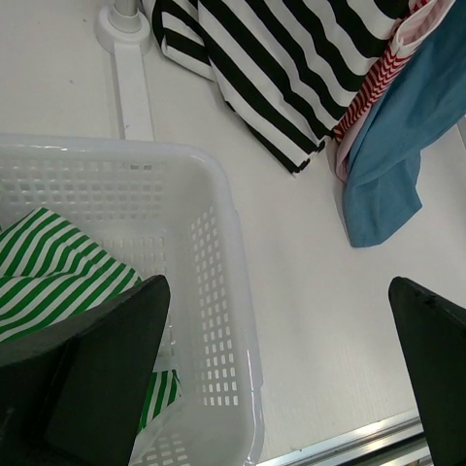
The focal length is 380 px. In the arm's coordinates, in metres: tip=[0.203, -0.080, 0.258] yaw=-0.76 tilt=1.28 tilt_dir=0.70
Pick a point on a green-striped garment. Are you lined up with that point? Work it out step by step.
Green-striped garment: at (43, 272)
Where the gripper would land if lowered straight down: (197, 343)
Offset right in the picture ≈ -0.126 m
Offset up in the picture ≈ 0.042 m
Picture right, in the arm's axes = (cos(yaw), sin(yaw)) = (cos(-0.76), sin(-0.76)) = (0.725, -0.689)
Picture up, in the arm's axes = (-sin(yaw), cos(yaw)) = (0.689, 0.725)
Move = offset right × picture right + offset up × picture up = -0.126 × (0.725, -0.689) + 0.042 × (0.689, 0.725) = (-0.062, 0.117) m
Goal = tip + move = (0.203, -0.080) + (-0.062, 0.117) = (0.141, 0.037) m
Length of the move = √((-0.062)² + 0.117²) = 0.132 m
Lined up (within 0.02 m)? 0.132 ≥ 0.02, so no
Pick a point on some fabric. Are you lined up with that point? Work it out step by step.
Fabric: at (288, 62)
Where the gripper would land if lowered straight down: (197, 343)
Offset right in the picture ≈ 0.065 m
Offset up in the picture ≈ 0.312 m
Picture right, in the arm's axes = (cos(yaw), sin(yaw)) = (cos(-0.76), sin(-0.76)) = (0.725, -0.689)
Picture up, in the arm's axes = (-sin(yaw), cos(yaw)) = (0.689, 0.725)
Move = offset right × picture right + offset up × picture up = 0.065 × (0.725, -0.689) + 0.312 × (0.689, 0.725) = (0.262, 0.181) m
Goal = tip + move = (0.203, -0.080) + (0.262, 0.181) = (0.465, 0.101) m
Length of the move = √(0.262² + 0.181²) = 0.318 m
Lined up (within 0.02 m)? 0.318 ≥ 0.02, so no
